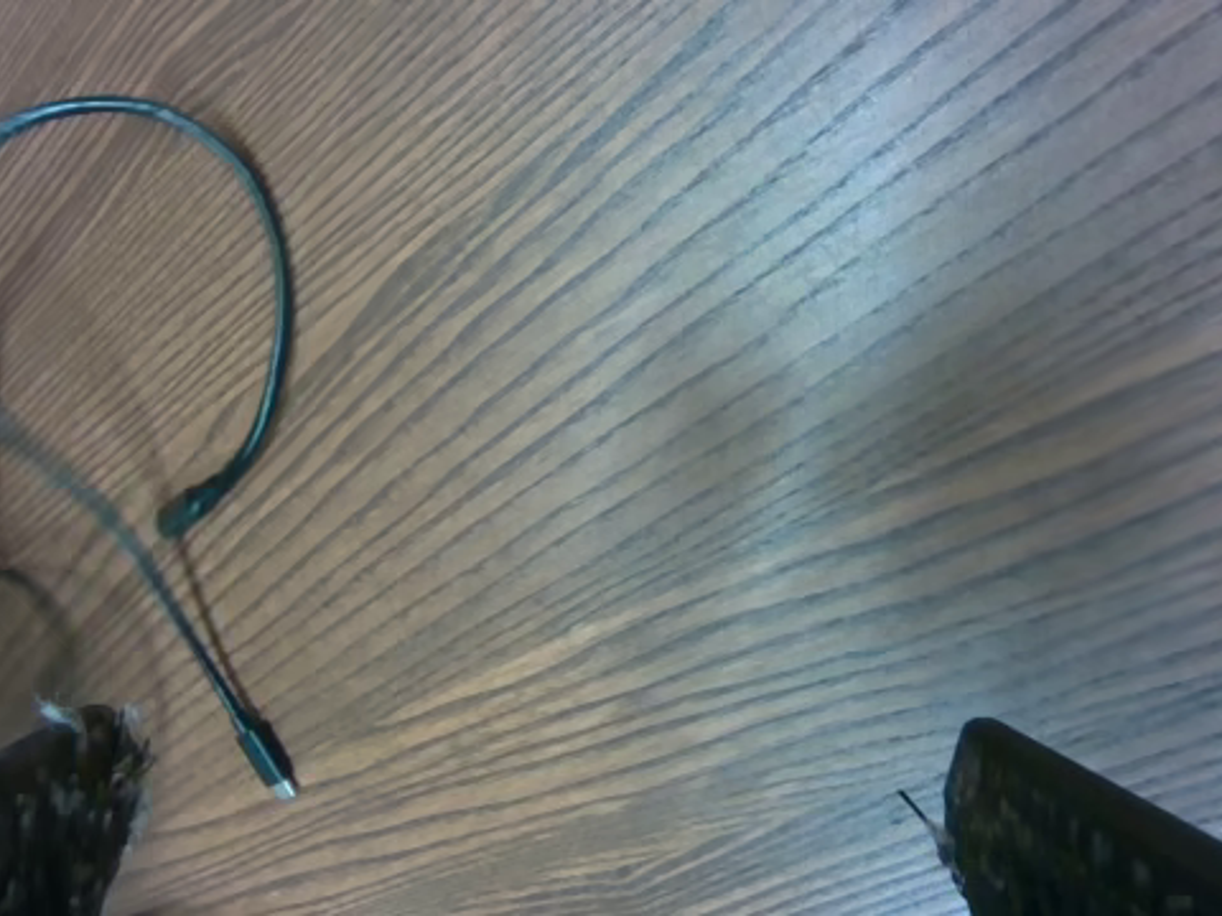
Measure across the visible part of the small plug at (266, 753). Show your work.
True span ≈ 3.3 cm
Opposite edges: (247, 721), (292, 798)
Span in pixels = √((292 - 247)² + (798 - 721)²) = 89 px
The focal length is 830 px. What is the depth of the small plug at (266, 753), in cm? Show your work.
Distance = focal length · true span / span in pixels = 830 · 3.3 / 89 = 30.8 cm
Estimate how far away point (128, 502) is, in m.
0.310
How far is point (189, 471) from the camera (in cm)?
29.5
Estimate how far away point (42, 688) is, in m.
0.352
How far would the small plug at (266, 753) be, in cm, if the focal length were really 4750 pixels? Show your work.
Distance = focal length · true span / span in pixels = 4750 · 3.3 / 89 = 176.1 cm
